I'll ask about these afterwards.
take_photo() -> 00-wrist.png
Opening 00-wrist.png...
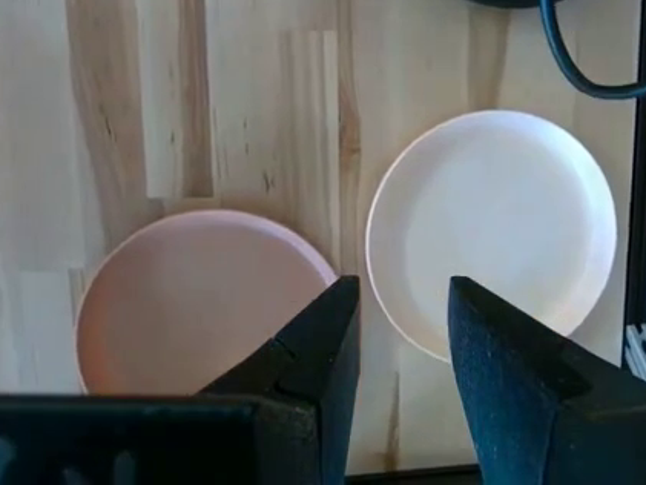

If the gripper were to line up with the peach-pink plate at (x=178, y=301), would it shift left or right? Left.
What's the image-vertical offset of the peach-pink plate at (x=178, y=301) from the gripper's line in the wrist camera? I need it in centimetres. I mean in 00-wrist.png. 12.3 cm down.
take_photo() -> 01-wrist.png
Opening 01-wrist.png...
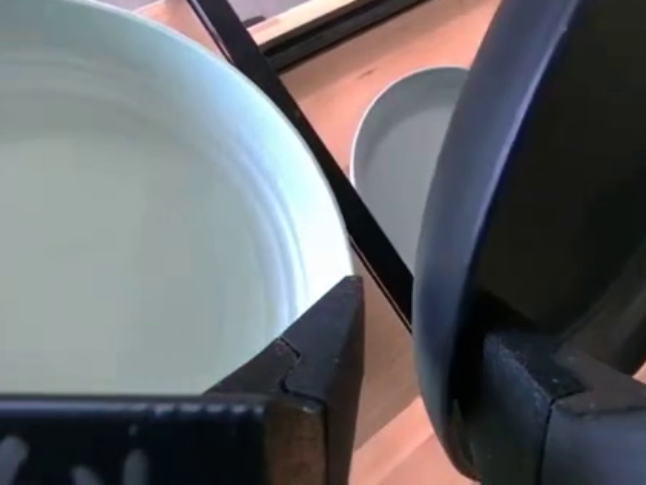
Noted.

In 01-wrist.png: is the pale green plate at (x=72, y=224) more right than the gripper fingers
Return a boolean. False
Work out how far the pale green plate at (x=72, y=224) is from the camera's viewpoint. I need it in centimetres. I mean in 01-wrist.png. Roughly 16.2 cm.
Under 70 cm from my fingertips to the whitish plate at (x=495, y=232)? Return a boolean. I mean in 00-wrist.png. True
